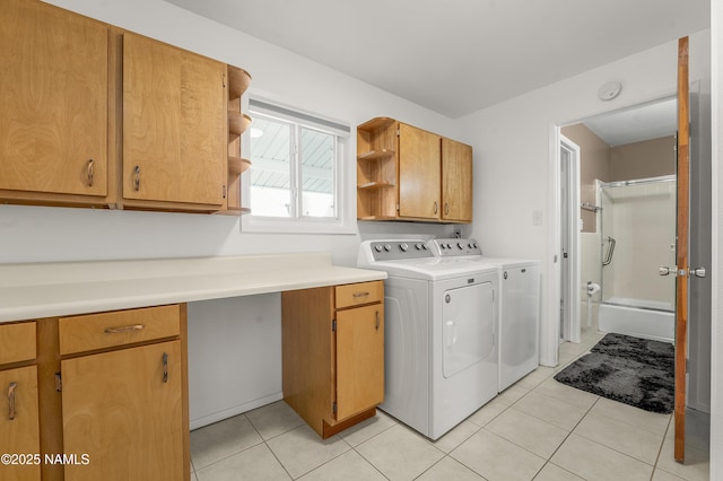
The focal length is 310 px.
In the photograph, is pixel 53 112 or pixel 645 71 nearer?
pixel 53 112

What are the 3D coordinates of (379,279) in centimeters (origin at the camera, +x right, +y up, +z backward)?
(11, -24, -190)

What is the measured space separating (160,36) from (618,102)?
3199 millimetres

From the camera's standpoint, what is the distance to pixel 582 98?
2.59m

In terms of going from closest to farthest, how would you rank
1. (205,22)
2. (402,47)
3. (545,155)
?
(205,22) < (402,47) < (545,155)

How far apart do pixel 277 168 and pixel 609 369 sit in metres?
3.24

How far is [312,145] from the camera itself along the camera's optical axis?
2580mm

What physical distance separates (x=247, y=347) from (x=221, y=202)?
1.00 meters

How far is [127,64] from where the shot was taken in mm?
1396

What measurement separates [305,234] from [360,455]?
1.42 metres

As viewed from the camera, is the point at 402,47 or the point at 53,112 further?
the point at 402,47

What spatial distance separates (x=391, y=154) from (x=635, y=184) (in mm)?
3935

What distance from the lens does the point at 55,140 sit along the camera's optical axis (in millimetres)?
1260

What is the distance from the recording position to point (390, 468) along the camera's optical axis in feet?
5.06

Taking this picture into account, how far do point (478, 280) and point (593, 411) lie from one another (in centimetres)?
113

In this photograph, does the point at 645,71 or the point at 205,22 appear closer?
the point at 205,22

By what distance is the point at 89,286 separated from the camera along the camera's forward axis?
4.65 ft

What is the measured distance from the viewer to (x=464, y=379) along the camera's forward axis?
1937 mm

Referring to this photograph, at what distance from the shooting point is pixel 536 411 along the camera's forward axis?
2.03m

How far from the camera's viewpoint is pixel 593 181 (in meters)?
4.15

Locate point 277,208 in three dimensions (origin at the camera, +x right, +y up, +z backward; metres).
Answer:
(-0.63, 0.24, -2.34)

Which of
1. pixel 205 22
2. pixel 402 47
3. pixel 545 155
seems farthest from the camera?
pixel 545 155

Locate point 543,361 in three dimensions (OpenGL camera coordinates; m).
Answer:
(1.64, -1.09, -2.79)
